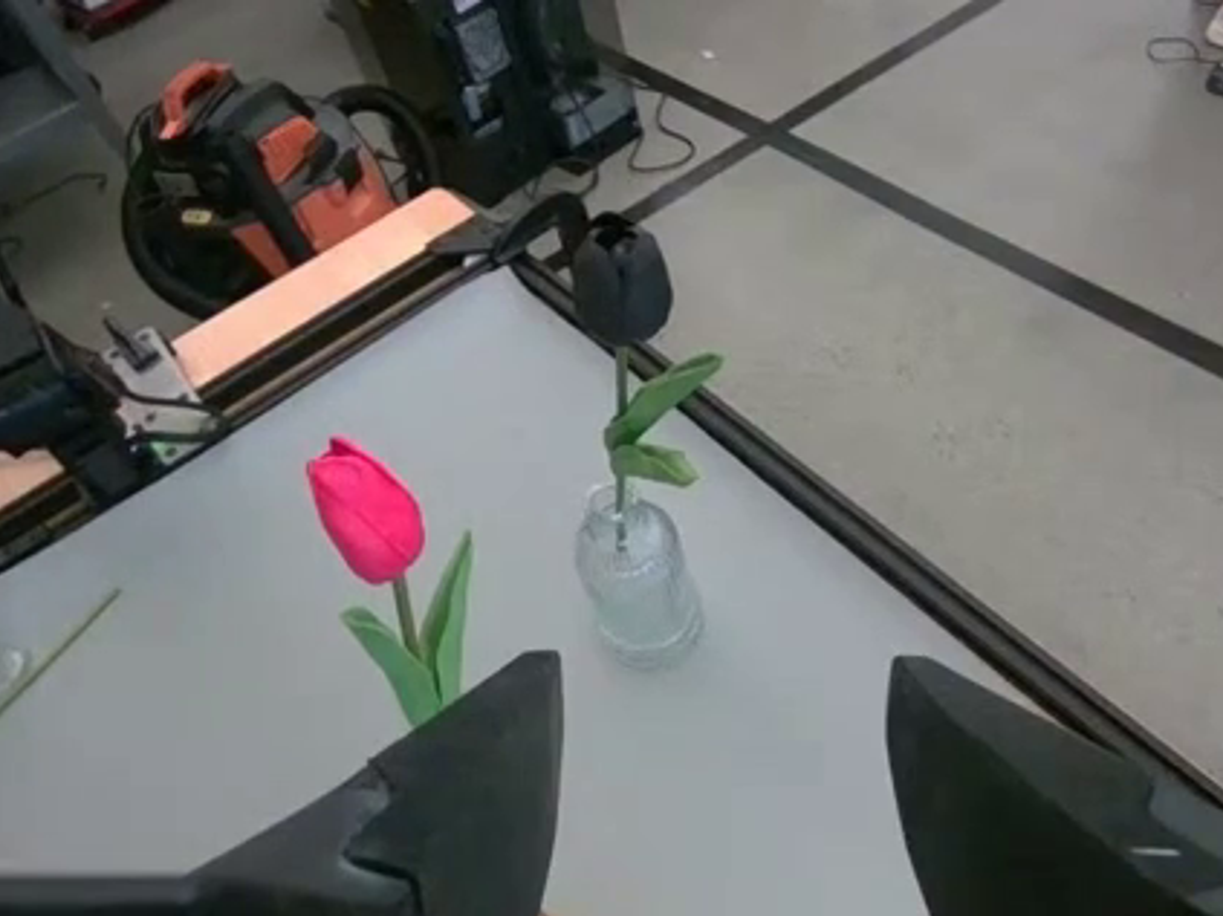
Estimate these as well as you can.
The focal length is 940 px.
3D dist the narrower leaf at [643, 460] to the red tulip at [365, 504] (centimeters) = 15
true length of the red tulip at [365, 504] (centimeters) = 4
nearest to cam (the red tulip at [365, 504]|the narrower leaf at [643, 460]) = red tulip
